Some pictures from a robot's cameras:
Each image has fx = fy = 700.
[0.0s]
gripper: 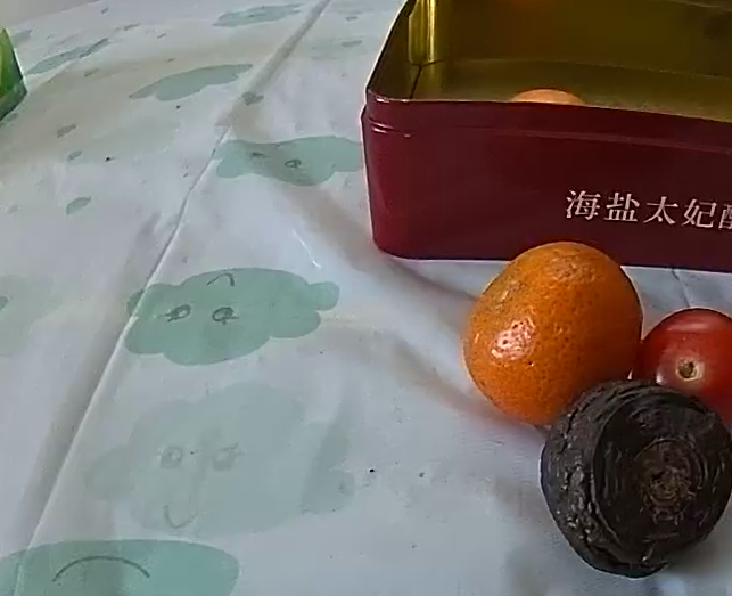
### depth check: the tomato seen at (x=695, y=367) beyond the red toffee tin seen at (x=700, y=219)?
no

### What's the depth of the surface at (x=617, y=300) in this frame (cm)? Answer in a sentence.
It's roughly 14.4 cm from the lens.

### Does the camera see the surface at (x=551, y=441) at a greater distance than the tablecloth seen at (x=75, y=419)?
no

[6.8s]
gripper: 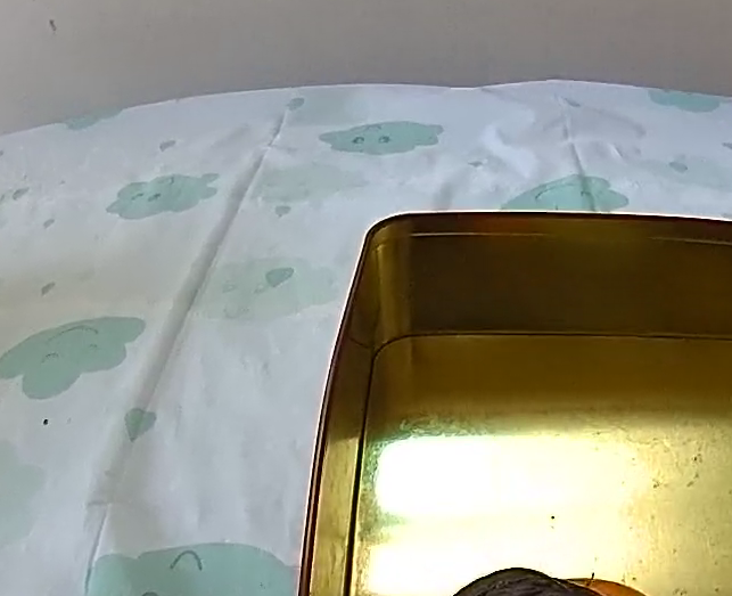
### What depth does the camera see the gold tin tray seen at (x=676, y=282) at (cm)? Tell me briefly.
Depth: 21.9 cm.

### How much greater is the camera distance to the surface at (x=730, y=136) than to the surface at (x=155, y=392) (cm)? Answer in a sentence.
It's 14.6 cm farther away.

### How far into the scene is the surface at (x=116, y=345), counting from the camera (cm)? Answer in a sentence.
I'd estimate 26.6 cm.

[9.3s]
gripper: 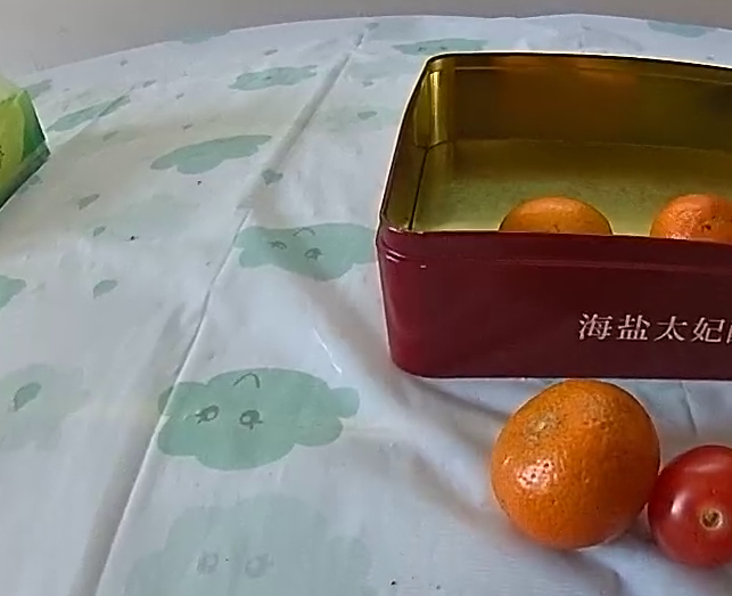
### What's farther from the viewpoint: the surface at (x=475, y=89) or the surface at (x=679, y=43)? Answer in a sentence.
The more distant is the surface at (x=679, y=43).

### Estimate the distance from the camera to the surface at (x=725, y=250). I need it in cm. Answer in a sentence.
Its depth is about 17.7 cm.

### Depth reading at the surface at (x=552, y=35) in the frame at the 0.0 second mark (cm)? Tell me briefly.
Close to 33.1 cm.

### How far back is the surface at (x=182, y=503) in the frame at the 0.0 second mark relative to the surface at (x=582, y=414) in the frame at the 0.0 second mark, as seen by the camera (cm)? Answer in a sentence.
It's 3.0 cm farther away.

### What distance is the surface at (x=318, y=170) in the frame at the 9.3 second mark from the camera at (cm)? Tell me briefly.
Close to 35.4 cm.

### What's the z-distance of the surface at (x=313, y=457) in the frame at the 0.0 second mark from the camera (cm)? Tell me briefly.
Looks like 16.1 cm.

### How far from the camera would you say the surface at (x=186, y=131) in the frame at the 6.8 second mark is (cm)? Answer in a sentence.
It's roughly 43.8 cm from the lens.

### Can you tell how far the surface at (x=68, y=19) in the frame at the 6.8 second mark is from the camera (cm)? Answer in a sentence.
The surface at (x=68, y=19) in the frame at the 6.8 second mark sits about 58.4 cm away.

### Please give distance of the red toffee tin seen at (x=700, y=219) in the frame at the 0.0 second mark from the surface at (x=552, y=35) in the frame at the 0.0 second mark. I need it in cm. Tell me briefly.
~17.9 cm

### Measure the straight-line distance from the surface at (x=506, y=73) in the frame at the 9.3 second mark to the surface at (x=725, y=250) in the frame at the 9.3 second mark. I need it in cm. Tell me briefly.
Roughly 18.7 cm.

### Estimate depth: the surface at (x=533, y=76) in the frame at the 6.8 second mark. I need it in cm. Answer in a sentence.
I'd say 56.6 cm.

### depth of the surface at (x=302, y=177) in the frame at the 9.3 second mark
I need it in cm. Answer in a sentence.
It's roughly 34.9 cm from the lens.

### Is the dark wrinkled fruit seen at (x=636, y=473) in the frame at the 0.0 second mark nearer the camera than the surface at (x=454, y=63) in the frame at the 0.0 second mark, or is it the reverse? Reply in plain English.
the dark wrinkled fruit seen at (x=636, y=473) in the frame at the 0.0 second mark

